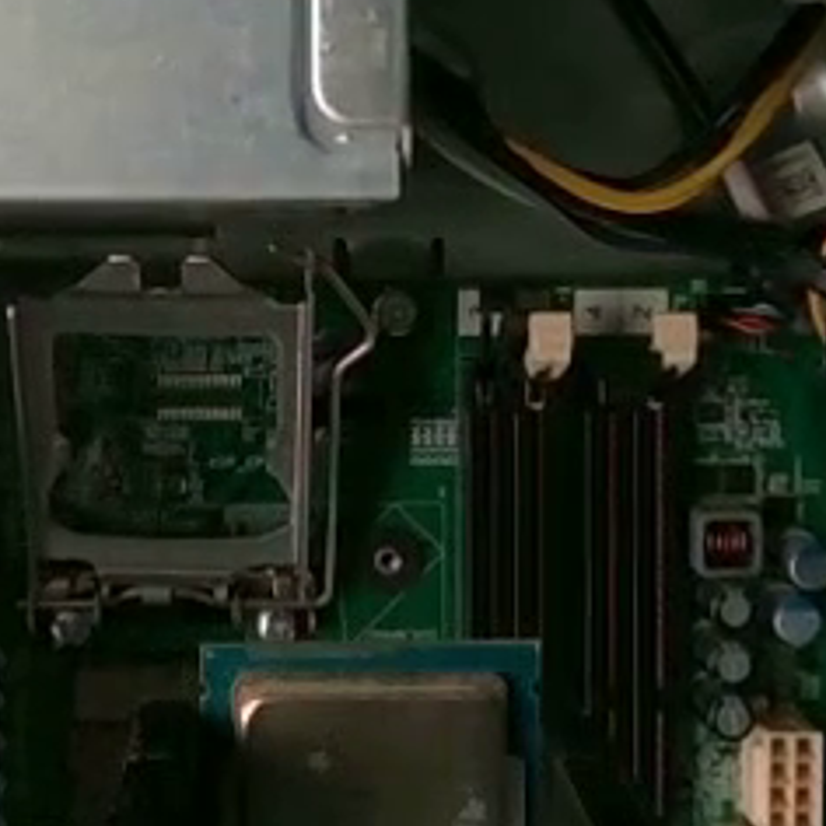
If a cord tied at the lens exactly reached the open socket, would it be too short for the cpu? no
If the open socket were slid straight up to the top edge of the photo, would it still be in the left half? yes
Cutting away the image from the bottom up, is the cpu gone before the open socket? yes
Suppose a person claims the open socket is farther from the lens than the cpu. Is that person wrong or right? right
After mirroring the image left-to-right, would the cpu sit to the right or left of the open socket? left
